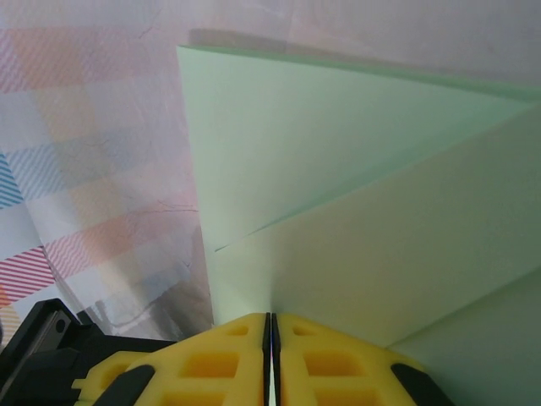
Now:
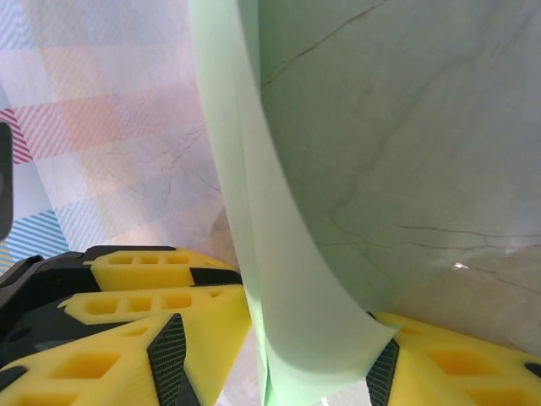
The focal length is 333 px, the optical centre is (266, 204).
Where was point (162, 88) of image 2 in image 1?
[133, 144]
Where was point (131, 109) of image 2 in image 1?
[96, 136]
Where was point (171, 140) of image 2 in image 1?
[139, 194]
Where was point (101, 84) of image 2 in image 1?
[62, 90]
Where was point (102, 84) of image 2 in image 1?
[63, 90]
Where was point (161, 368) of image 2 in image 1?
on the gripper
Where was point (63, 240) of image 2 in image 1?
[17, 188]
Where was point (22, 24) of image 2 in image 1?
out of view
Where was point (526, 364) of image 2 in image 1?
on the gripper
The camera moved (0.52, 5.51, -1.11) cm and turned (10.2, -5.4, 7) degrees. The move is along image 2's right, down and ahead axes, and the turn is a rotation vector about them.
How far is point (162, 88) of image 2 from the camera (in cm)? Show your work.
In image 1: (133, 144)
Lens distortion: small
Without the rotation = (133, 144) rotated by (-10.2, 5.4, -7) degrees = (167, 219)
Shift in y = 219 - 88 = 131 px
Pixels from centre = 219 - 204 = 15 px
Depth = (focal length * move down - pixels from centre * move ahead) / shift = (333 * 5.51 - 15 * (-1.11)) / 131 = (1834.83 - (-16.65)) / 131 = 1851.48 / 131 = 14.1 cm
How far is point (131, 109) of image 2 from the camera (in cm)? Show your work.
In image 1: (96, 136)
Lens distortion: small
Without the rotation = (96, 136) rotated by (-10.2, 5.4, -7) degrees = (133, 216)
Shift in y = 216 - 109 = 107 px
Pixels from centre = 216 - 204 = 12 px
Depth = (focal length * move down - pixels from centre * move ahead) / shift = (333 * 5.51 - 12 * (-1.11)) / 107 = (1834.83 - (-13.32)) / 107 = 1848.15 / 107 = 17.3 cm
